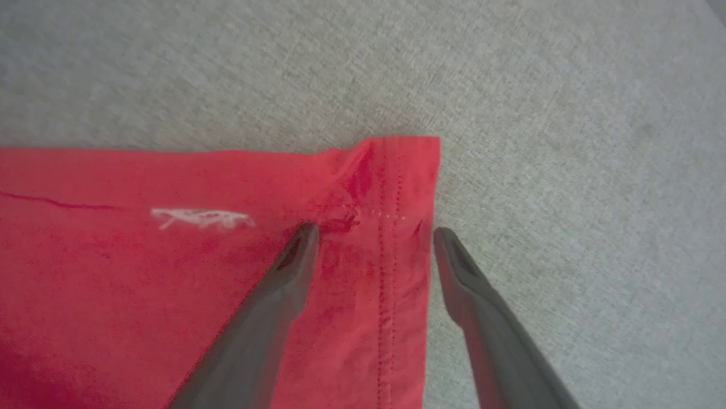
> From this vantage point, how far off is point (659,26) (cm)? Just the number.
13.5
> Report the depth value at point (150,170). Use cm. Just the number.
9.1
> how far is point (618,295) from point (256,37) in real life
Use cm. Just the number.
19.5
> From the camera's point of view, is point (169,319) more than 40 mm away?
yes
